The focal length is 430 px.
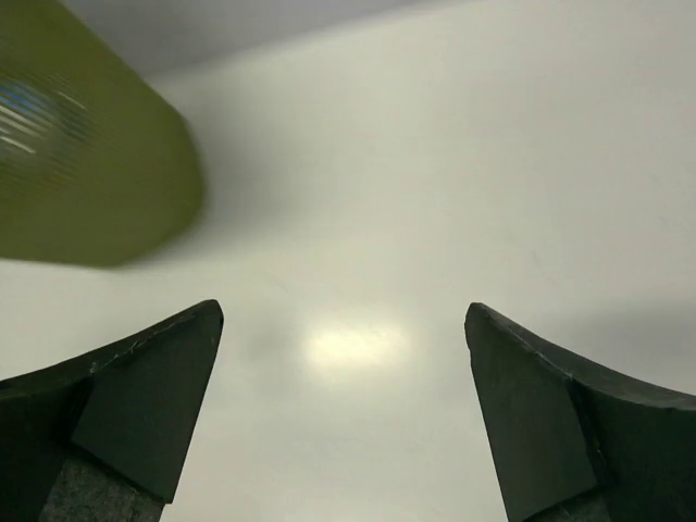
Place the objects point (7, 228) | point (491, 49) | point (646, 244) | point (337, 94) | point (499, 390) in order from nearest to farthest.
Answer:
point (499, 390) < point (7, 228) < point (646, 244) < point (491, 49) < point (337, 94)

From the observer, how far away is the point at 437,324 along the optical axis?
43.6 cm

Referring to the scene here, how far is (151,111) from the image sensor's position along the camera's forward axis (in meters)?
0.44

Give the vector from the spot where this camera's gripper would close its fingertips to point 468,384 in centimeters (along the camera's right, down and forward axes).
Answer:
(11.5, 10.5, 27.0)

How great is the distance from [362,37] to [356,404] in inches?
16.69

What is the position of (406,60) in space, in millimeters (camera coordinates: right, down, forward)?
(56, -229, 493)

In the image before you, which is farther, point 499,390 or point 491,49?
point 491,49

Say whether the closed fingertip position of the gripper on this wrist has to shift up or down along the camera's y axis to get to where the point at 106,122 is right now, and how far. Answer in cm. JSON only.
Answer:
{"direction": "up", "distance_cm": 13.6}

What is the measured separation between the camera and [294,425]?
45.4 cm

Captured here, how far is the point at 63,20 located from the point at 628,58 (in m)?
0.52

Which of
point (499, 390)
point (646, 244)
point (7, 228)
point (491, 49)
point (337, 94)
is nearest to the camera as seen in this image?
point (499, 390)

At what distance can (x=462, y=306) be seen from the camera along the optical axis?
0.43 m

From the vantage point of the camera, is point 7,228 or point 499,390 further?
point 7,228

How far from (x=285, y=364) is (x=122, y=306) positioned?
233 mm

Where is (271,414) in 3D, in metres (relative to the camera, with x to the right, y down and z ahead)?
(-0.094, 0.170, 0.462)

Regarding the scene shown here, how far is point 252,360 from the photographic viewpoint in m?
0.48

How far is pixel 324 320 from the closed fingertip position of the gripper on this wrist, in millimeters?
321

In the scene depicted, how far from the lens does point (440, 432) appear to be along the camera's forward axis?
418mm

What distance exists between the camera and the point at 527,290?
42.0 centimetres

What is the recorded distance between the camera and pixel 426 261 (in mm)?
449

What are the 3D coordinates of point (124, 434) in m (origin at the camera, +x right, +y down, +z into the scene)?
(-0.051, 0.038, 0.091)

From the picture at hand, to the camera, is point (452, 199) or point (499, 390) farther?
point (452, 199)

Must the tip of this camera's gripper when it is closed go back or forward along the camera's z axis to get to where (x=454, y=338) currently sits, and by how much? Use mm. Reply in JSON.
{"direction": "forward", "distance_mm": 280}

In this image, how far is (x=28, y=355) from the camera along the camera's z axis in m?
0.56

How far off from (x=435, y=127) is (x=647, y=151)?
0.689 ft

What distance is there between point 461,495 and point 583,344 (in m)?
0.18

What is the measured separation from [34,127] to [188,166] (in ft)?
0.63
